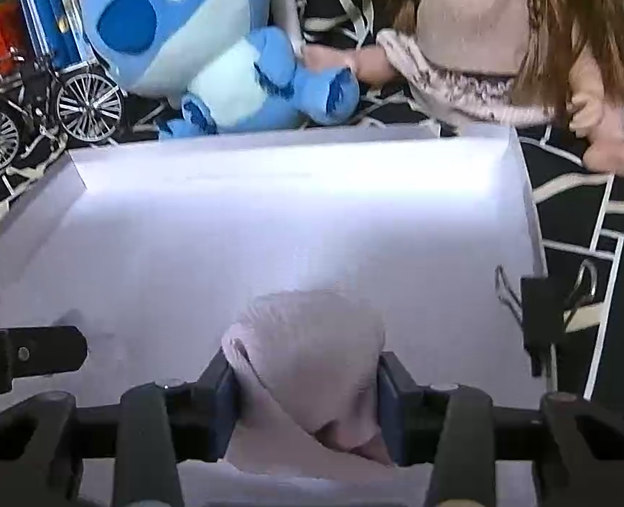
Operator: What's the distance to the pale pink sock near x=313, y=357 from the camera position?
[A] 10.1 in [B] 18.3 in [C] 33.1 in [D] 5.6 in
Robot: D
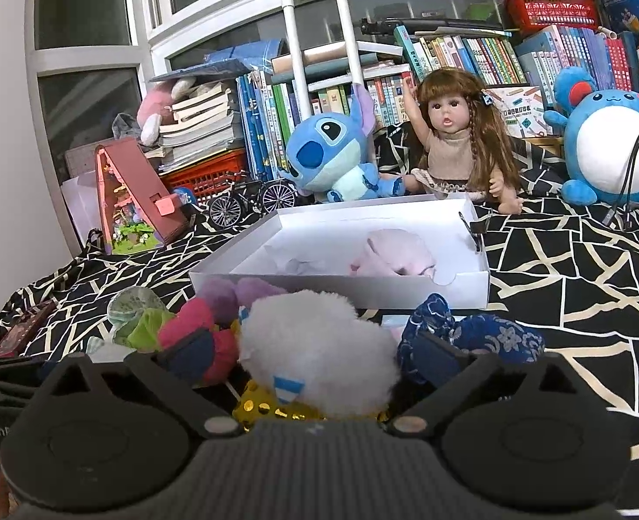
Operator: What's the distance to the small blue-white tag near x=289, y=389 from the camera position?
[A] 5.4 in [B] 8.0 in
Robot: A
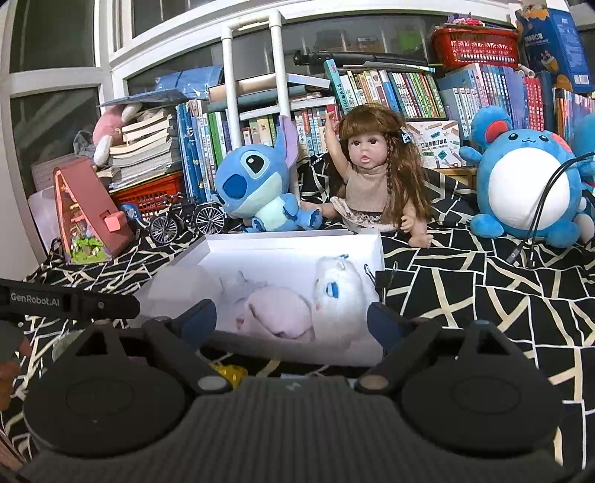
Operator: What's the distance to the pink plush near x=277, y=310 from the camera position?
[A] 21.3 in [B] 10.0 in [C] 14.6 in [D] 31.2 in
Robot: B
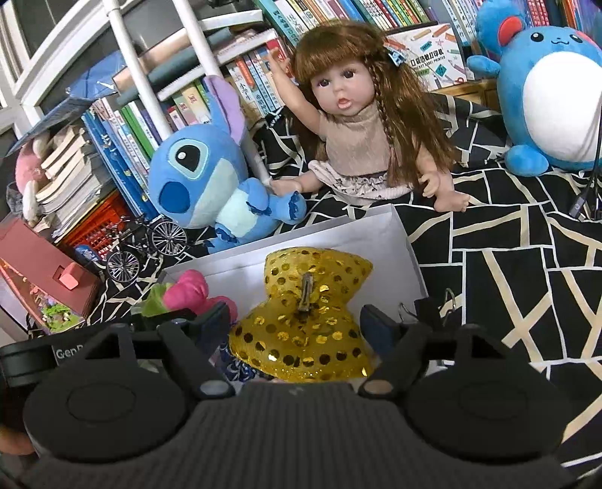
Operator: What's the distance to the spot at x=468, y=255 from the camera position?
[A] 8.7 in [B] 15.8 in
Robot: A
